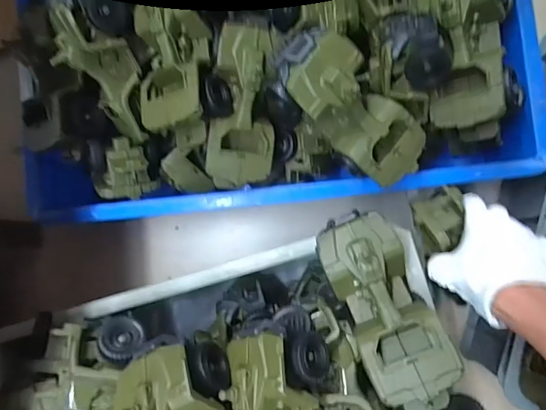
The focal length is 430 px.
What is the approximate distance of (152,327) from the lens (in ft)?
2.198

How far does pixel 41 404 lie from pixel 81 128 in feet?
1.019

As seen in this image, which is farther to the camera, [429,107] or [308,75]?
[429,107]

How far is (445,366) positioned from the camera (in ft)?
1.229

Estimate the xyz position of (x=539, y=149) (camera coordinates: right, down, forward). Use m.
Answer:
(0.313, -0.065, 0.510)

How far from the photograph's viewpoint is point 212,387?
0.356 metres

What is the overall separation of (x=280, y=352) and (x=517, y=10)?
0.486 meters

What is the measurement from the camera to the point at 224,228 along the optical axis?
27.00 inches

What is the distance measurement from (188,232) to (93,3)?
0.345m

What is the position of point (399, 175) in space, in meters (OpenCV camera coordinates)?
(0.139, -0.033, 0.480)

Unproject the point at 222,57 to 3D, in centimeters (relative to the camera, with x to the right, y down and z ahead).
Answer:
(-5.5, -16.0, 47.3)

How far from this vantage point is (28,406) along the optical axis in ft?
1.336

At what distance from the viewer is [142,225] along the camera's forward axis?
701mm

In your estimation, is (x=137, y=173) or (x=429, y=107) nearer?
(x=429, y=107)

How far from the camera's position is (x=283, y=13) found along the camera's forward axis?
50.1 cm

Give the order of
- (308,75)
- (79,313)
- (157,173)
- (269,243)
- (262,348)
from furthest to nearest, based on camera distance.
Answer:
(269,243) > (157,173) > (79,313) > (308,75) > (262,348)

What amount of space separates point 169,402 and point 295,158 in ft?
1.065

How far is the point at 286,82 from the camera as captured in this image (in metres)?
0.415

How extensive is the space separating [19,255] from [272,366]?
0.490 m

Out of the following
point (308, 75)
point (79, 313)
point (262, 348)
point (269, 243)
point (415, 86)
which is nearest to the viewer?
point (262, 348)

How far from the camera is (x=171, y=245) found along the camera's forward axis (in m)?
0.685

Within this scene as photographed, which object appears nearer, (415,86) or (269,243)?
(415,86)

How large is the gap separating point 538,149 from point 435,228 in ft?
0.543
